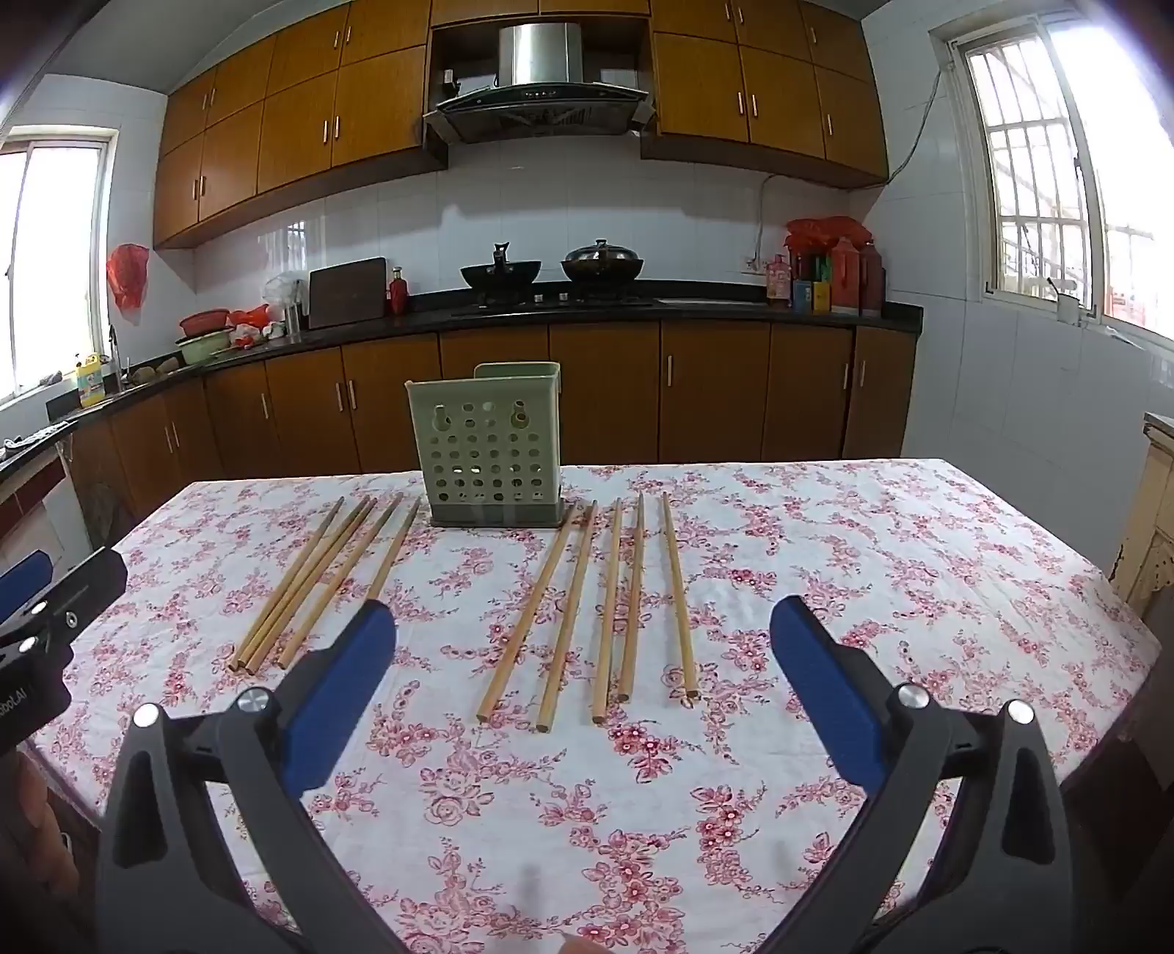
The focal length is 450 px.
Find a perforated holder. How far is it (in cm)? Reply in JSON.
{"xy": [486, 432], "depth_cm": 38.1}
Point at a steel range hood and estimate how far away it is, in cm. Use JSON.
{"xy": [540, 94], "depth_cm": 118.8}
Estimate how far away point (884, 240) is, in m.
1.555
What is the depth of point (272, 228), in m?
1.651
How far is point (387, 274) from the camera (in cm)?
182.1
